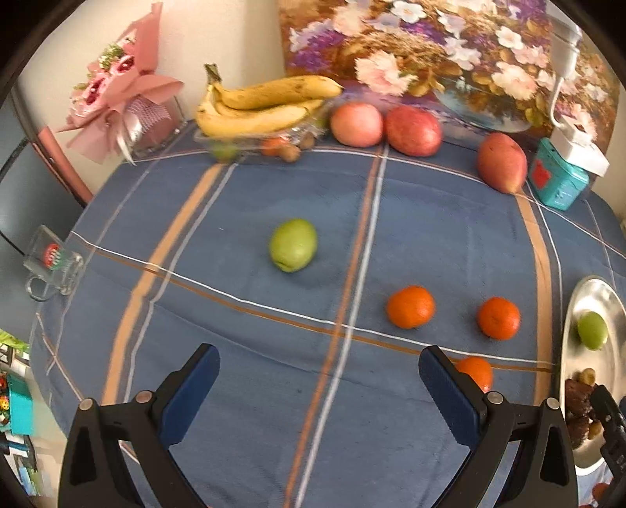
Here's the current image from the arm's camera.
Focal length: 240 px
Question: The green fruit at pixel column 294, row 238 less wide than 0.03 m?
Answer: No.

